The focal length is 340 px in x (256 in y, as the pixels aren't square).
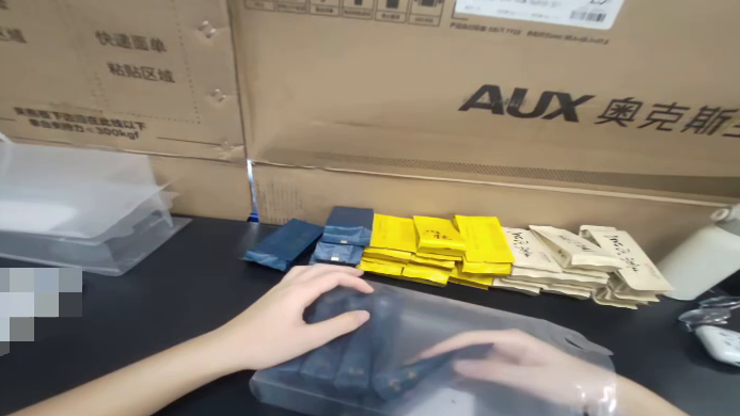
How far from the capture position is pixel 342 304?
28.9cm

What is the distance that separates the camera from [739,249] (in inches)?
15.82

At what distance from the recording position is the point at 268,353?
213 mm

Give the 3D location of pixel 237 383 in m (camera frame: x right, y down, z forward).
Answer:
(-0.100, 0.175, 0.232)

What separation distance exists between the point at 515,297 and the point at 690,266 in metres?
0.245

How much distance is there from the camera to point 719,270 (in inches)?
16.45

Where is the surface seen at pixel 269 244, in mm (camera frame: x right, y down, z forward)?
(-123, 60, 406)

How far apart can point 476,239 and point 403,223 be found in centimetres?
9.7

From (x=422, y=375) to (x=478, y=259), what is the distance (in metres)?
0.199

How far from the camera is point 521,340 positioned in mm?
247

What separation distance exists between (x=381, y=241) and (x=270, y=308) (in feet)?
0.625

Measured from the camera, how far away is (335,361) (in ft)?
0.748

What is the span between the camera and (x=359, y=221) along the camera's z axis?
0.406 metres

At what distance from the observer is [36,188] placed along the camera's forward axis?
329mm

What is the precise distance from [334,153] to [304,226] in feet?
0.429

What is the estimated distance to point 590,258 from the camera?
367 mm

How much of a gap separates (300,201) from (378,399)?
346 mm

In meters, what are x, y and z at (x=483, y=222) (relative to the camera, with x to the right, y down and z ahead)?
(0.149, 0.028, 0.441)
